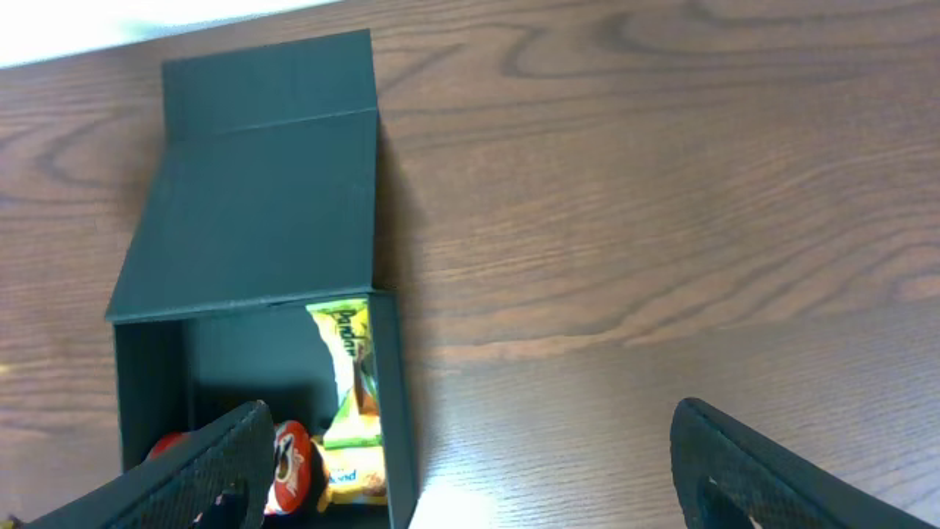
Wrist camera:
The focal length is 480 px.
Operator: Which way, and how far, should the hand shift sideways to be centered on the box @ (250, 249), in cm?
Robot: left: 16.6cm
Operator: Which horizontal and vertical shift centers the end effector on the yellow Apollo snack packet @ (354, 465), in cm?
Robot: left: 8.9cm / down: 23.0cm
Operator: fingertips to the yellow Apollo snack packet @ (354, 465), forward component along the gripper's axis only, in cm?
Robot: about 20.2cm
Operator: How far does the arm still need to advance before the fingertips are even with the box, in cm?
Robot: about 26.1cm
